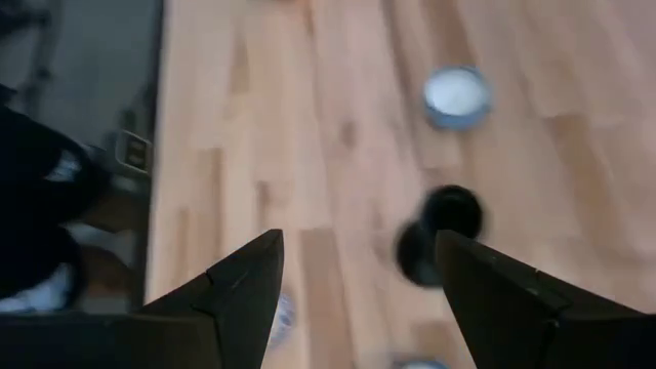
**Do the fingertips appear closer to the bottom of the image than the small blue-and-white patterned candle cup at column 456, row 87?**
yes

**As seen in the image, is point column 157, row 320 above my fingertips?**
no

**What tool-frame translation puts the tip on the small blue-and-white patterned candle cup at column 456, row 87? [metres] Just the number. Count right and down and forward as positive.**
[+0.112, -0.031, +0.254]

